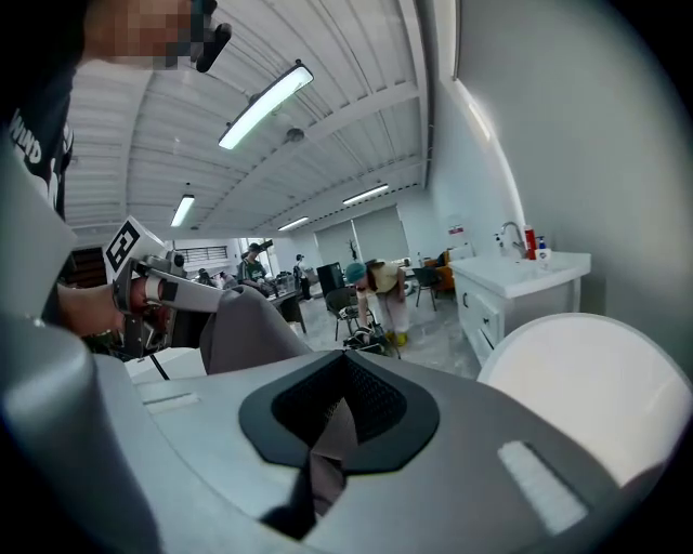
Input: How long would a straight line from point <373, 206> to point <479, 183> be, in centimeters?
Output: 351.4 cm
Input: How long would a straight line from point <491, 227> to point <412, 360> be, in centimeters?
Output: 154.9 cm
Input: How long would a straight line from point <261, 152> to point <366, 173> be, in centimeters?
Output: 231.6 cm
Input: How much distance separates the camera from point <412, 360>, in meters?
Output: 1.330 m
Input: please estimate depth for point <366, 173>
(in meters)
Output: 3.405 m
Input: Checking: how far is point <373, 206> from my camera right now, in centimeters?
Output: 459.0 cm
